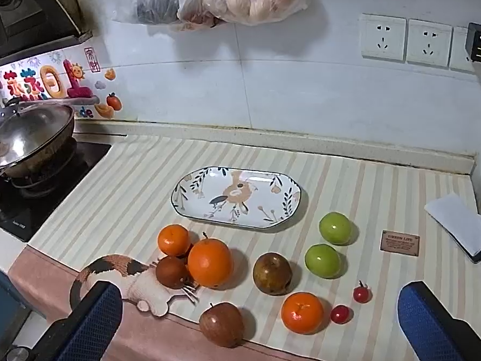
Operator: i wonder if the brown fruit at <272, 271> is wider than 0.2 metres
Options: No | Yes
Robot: No
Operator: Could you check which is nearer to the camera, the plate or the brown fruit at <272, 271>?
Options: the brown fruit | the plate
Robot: the brown fruit
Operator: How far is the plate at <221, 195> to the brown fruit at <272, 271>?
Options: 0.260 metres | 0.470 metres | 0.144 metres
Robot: 0.260 metres
